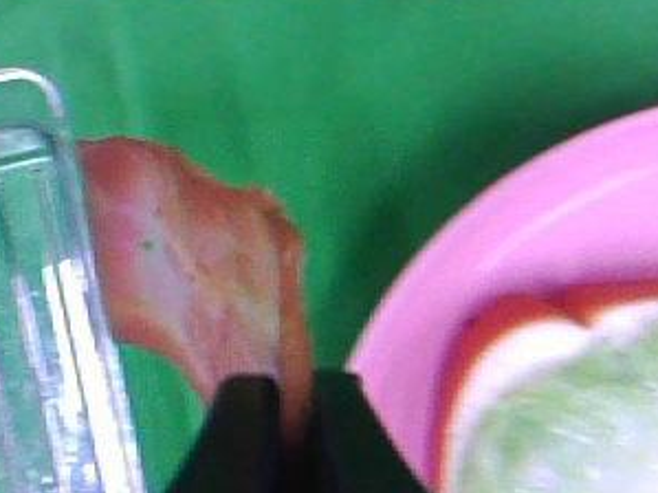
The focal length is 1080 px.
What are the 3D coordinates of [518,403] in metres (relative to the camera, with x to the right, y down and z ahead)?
(0.045, 0.038, 0.268)

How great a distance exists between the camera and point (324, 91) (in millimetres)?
279

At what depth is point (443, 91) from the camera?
28.1 centimetres

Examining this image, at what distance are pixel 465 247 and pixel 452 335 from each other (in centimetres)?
2.8

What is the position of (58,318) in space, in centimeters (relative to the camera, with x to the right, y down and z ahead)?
(-7.1, 1.9, 28.3)

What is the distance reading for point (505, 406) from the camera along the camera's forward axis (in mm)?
268

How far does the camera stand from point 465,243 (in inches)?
10.35

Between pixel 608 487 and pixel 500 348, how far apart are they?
0.041 meters

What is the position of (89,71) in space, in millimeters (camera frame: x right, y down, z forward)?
(-62, -45, 276)

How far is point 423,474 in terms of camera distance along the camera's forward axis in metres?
0.285

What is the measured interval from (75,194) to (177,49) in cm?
4.6

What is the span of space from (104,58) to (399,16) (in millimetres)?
77

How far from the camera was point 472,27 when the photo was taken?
279 millimetres

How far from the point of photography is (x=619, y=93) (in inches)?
11.14

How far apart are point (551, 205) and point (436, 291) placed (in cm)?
3.6

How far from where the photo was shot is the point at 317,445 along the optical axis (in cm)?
10.0

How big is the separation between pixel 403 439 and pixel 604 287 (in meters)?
0.064

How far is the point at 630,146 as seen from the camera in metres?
0.261
